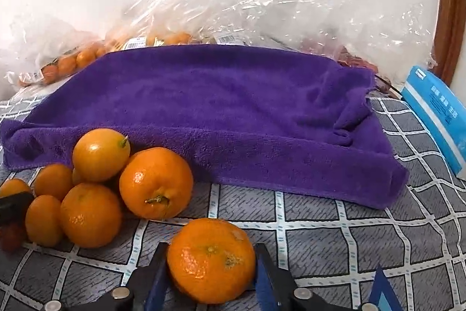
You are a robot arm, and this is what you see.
The estimated width of the biggest orange at 210,254 is 4 cm.
From the viewpoint of this photo, the biggest orange at 210,254 is 9 cm away.
The purple towel at 287,121 is at a depth of 19 cm.
